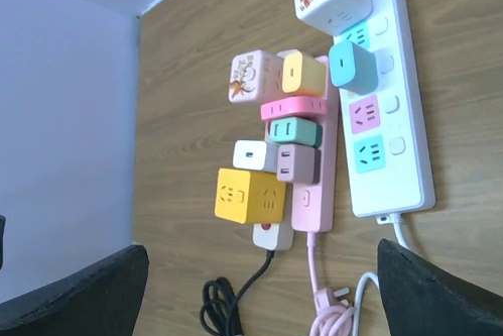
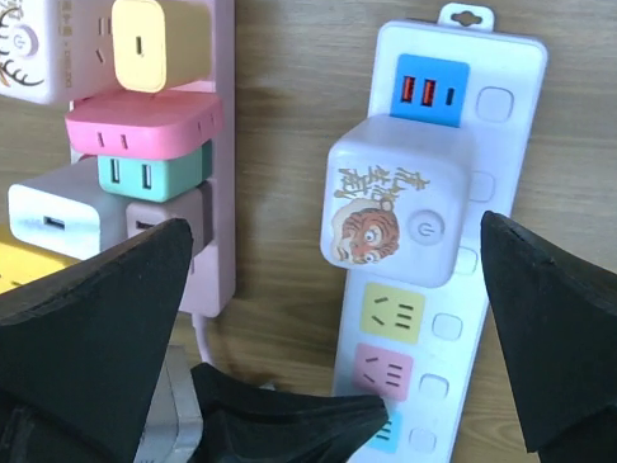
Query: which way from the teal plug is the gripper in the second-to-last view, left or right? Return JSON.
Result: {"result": "left"}
